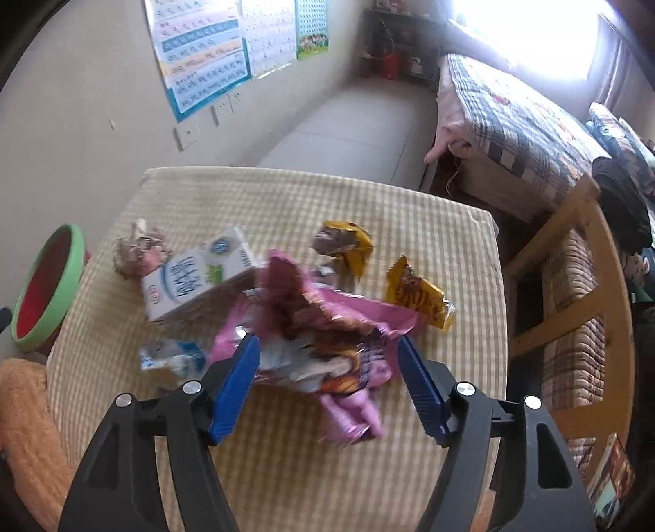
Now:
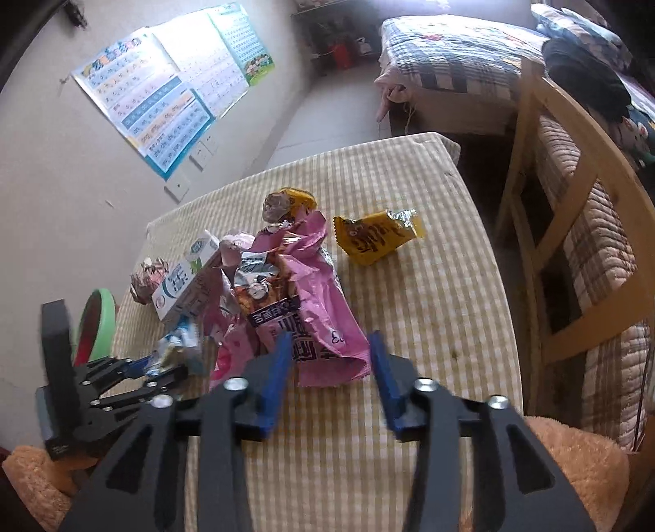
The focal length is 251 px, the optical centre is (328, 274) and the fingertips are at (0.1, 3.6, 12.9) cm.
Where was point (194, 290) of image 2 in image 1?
[202, 301]
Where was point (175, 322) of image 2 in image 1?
[166, 325]
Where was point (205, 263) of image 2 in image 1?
[228, 278]
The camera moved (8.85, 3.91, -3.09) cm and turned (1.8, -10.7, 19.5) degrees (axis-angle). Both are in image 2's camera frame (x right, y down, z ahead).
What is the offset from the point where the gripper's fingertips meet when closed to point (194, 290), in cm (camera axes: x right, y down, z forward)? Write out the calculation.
Match in image 1: (202, 301)
Lens distortion: too large to triangulate
Depth ≈ 24.3 cm
Right of the camera ≈ -14.4 cm
Down from the camera ≈ 1.7 cm
From the fingertips = (right, down, depth) - fingertips = (-14.4, 1.7, 24.3) - (0.1, 3.6, 12.9) = (-14.5, -1.9, 11.4) cm
Would the fingertips close on that exact spot? no
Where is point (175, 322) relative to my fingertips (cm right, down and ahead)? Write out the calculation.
Match in image 1: (166, 325)
Lens distortion: too large to triangulate
Depth ≈ 24.1 cm
Right of the camera ≈ -17.2 cm
Down from the camera ≈ 5.3 cm
From the fingertips = (right, down, depth) - fingertips = (-17.2, 5.3, 24.1) - (0.1, 3.6, 12.9) = (-17.3, 1.7, 11.2) cm
Would the fingertips close on that exact spot? no
